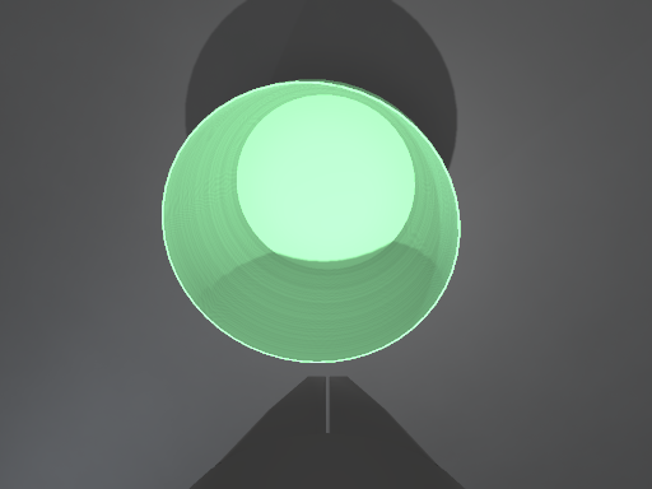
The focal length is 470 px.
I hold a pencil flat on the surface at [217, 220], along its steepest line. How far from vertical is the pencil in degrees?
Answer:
About 10 degrees
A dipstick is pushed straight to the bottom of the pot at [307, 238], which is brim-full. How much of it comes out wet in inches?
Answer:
About 4.5 inches
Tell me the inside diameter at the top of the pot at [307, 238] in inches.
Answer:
About 7.0 inches
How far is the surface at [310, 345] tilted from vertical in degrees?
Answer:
About 1 degree
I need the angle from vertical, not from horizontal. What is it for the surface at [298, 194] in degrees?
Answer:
About 90 degrees
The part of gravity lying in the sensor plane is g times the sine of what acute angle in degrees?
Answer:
About 23 degrees
